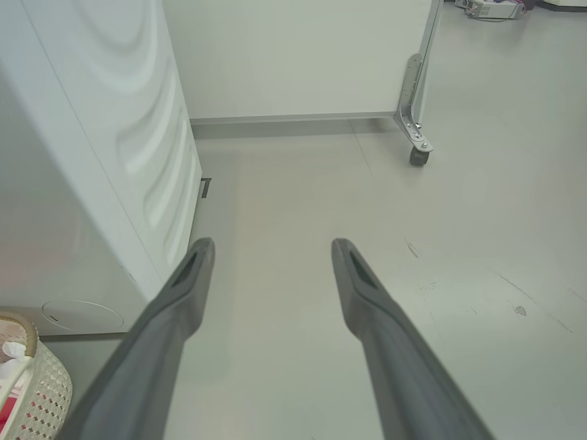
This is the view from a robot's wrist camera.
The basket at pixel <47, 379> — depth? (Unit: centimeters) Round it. Roughly 33 centimeters from the viewpoint.
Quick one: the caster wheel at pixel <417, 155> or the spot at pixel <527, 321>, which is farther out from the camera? The caster wheel at pixel <417, 155> is farther.
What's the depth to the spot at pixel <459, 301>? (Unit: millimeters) Around 555 millimeters.
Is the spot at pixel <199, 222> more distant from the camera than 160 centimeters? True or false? False.
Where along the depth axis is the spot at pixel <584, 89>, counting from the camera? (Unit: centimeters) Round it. It's 125 centimeters away.
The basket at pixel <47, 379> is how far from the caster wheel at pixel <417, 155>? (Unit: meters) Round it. Somewhere around 0.88 meters.
